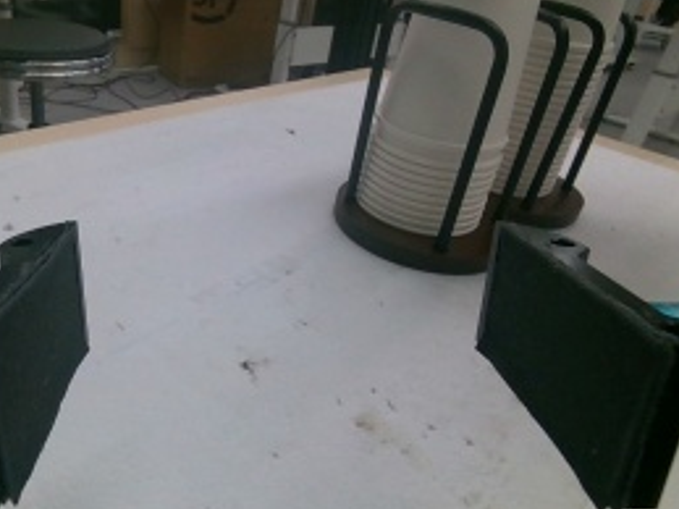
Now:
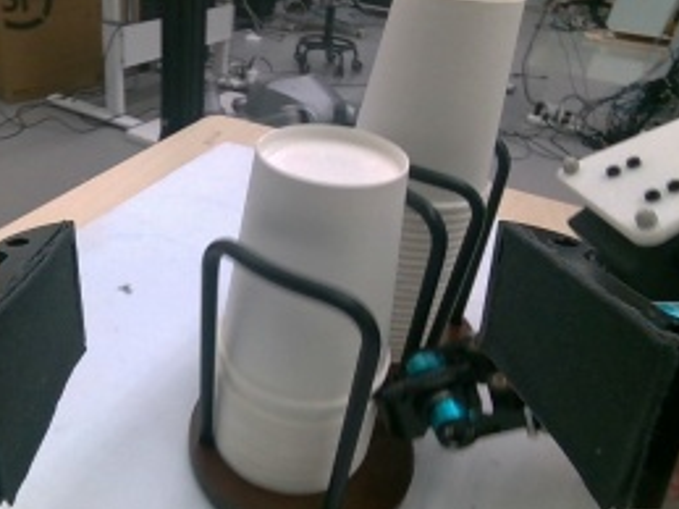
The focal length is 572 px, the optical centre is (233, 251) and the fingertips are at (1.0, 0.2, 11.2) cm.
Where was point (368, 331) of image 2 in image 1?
[499, 50]
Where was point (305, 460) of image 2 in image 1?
[429, 199]
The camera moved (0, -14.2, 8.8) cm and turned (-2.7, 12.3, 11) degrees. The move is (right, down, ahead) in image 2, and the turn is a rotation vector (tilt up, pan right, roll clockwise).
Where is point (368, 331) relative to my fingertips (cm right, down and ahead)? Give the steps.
Match in image 1: (499, 50)
Lens distortion: small
Without the rotation = (499, 50) rotated by (2.7, -12.3, -11) degrees = (323, 0)
Disparity in y = 0 - 331 = -331 px
Pixels from centre = 0 - 251 = -251 px
Depth = (focal length × move down - pixels from centre × move ahead) / disparity = (572 × (-14.2) - (-251) × 8.8) / (-331) = (-8122.4 - (-2208.8)) / (-331) = -5913.6 / (-331) = 17.9 cm
Right of the camera = (x - centre x) × depth / focal length = (368 - 233) × 17.9 / 572 = 4.2 cm
Down from the camera = (y - centre y) × depth / focal length = (331 - 251) × 17.9 / 572 = 2.5 cm
From the fingertips = (right, down, depth) - fingertips = (4.2, 2.5, 17.9) - (1.0, 0.2, 11.2) = (3.2, 2.3, 6.7) cm
Between the fingers? no
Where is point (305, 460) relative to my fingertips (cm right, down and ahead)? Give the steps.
Match in image 1: (429, 199)
Lens distortion: small
Without the rotation = (429, 199) rotated by (2.7, -12.3, -11) degrees = (286, 151)
Disparity in y = 151 - 460 = -309 px
Pixels from centre = 151 - 251 = -100 px
Depth = (focal length × move down - pixels from centre × move ahead) / disparity = (572 × (-14.2) - (-100) × 8.8) / (-309) = (-8122.4 - (-880)) / (-309) = -7242.4 / (-309) = 23.4 cm
Right of the camera = (x - centre x) × depth / focal length = (305 - 233) × 23.4 / 572 = 2.9 cm
Down from the camera = (y - centre y) × depth / focal length = (460 - 251) × 23.4 / 572 = 8.5 cm
From the fingertips = (right, down, depth) - fingertips = (2.9, 8.5, 23.4) - (1.0, 0.2, 11.2) = (1.9, 8.3, 12.2) cm
Between the fingers? no
